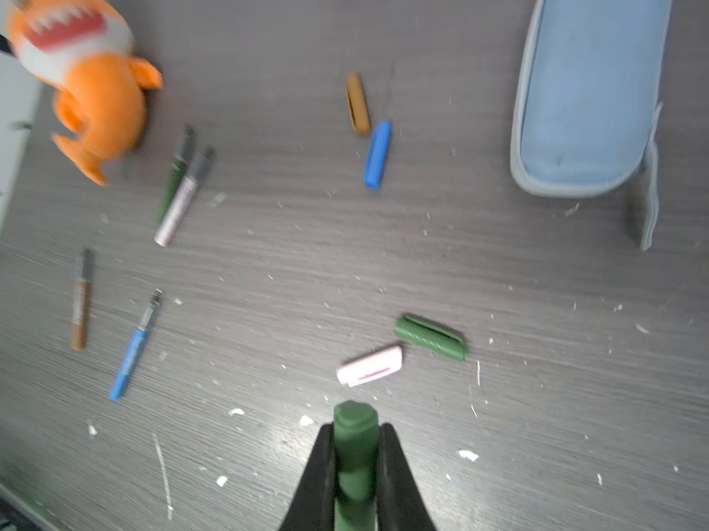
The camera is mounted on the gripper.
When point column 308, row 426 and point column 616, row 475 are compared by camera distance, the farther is point column 308, row 426.
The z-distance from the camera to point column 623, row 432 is 19.5 cm.
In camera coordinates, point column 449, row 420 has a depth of 23.0 cm.
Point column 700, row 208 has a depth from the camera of 20.2 cm.
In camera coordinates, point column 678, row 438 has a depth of 18.6 cm.
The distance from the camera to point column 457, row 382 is 23.2 cm.
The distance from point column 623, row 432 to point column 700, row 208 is 15.1 cm.
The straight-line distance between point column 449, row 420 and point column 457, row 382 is 2.7 cm.
